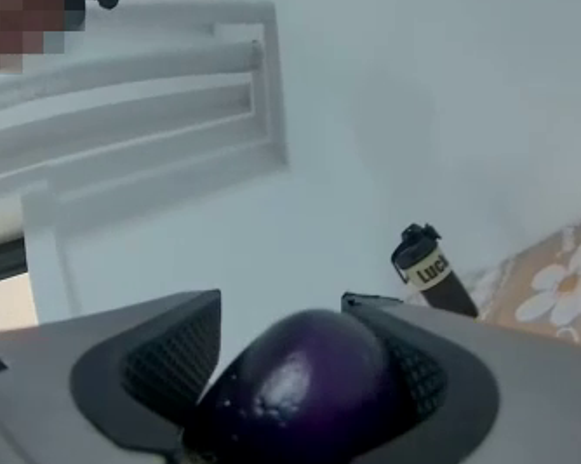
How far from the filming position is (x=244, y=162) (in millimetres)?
1116

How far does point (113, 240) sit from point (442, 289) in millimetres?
945

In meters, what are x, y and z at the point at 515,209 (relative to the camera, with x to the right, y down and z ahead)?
(0.506, -0.023, 0.493)

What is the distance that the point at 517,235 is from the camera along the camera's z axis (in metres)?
0.512

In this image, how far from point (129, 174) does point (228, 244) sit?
1.576 feet

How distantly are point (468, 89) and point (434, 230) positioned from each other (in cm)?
32.6

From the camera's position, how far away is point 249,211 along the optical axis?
3.404ft

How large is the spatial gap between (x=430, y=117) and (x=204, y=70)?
870 millimetres

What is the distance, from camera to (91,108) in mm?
784

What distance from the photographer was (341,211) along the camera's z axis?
989 millimetres

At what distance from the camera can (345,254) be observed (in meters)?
1.082

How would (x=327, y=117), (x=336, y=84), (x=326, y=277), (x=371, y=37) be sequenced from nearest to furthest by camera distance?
(x=371, y=37)
(x=336, y=84)
(x=327, y=117)
(x=326, y=277)

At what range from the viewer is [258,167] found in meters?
1.127

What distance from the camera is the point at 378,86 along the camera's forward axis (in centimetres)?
63.0

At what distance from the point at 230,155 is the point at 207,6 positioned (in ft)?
2.037

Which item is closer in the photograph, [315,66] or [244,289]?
[315,66]

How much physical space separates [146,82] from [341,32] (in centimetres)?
82.1

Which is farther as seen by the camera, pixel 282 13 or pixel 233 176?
pixel 233 176

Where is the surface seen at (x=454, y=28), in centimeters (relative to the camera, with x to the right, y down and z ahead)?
(37.2, -41.8, 40.4)

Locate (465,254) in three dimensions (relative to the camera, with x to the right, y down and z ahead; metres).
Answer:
(0.461, 0.078, 0.642)

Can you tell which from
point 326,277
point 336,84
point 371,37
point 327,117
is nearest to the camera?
point 371,37

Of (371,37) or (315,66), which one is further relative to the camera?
(315,66)

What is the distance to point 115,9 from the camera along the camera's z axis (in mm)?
501
